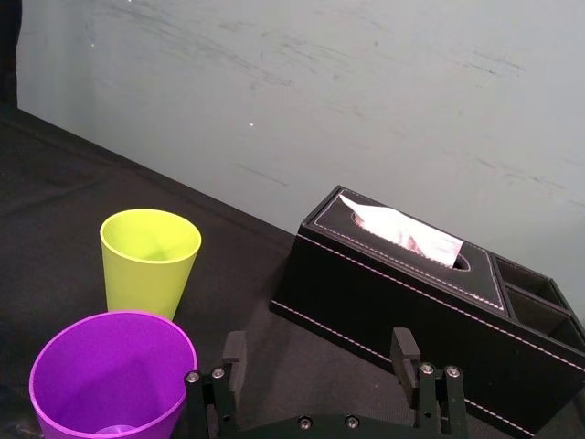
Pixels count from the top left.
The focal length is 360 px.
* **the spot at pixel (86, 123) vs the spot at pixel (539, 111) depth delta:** 0.30 meters
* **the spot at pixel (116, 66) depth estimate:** 0.76 meters
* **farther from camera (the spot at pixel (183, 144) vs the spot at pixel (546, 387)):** The spot at pixel (183, 144)
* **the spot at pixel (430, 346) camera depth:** 0.29 meters
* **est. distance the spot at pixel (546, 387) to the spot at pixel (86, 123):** 0.97 meters
